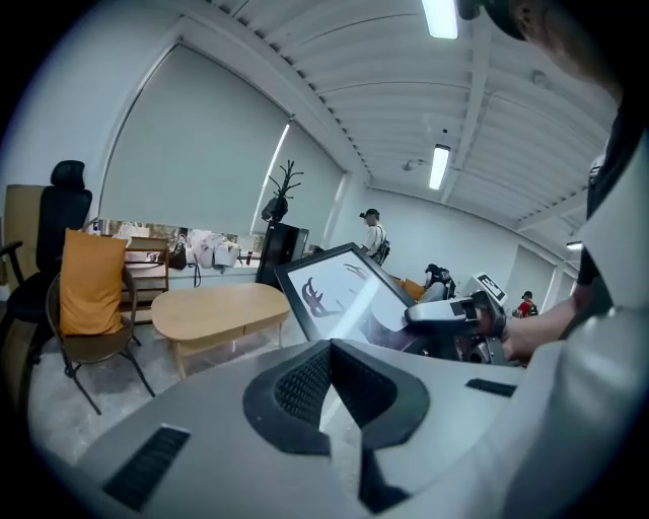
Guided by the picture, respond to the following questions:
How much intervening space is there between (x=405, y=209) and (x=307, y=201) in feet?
8.00

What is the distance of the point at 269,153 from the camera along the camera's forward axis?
168.2cm

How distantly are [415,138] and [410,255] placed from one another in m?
2.49

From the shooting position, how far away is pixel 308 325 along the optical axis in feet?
0.54

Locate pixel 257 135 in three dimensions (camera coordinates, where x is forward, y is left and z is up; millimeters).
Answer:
(1442, 857, 1534)

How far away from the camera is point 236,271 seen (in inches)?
67.84

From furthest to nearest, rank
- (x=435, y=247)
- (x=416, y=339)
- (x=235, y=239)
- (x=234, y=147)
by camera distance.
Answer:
(x=435, y=247) → (x=235, y=239) → (x=234, y=147) → (x=416, y=339)

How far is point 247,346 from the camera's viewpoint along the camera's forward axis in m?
1.14

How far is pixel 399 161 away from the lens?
2.54 metres

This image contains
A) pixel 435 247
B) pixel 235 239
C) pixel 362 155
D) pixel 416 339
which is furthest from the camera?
pixel 435 247

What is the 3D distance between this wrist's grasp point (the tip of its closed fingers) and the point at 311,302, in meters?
0.08

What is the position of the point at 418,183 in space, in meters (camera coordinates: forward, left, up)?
(3.035, -2.100, 1.814)

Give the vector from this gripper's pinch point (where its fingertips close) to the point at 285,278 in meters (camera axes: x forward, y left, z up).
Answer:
(0.096, 0.066, 0.031)

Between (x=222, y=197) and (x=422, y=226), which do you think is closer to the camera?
(x=222, y=197)

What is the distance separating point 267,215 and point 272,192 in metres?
0.59

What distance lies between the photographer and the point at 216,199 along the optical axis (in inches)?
55.56

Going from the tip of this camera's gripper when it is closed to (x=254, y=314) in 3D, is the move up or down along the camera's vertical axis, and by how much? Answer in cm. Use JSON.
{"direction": "down", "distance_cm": 30.1}

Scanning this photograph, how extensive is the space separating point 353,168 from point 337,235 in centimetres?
153.3

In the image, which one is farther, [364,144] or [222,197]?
[364,144]

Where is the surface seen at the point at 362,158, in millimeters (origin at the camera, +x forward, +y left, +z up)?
(2936, -756, 2262)

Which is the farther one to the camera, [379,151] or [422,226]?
[422,226]

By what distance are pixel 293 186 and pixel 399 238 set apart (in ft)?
9.54

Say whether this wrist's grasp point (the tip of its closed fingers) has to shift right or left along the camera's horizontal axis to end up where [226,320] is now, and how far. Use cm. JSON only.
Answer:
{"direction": "left", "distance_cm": 60.0}

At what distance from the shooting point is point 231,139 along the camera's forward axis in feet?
4.09

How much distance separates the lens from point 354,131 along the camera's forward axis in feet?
6.92

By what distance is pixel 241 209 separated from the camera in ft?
5.61

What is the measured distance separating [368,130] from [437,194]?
2.23 m
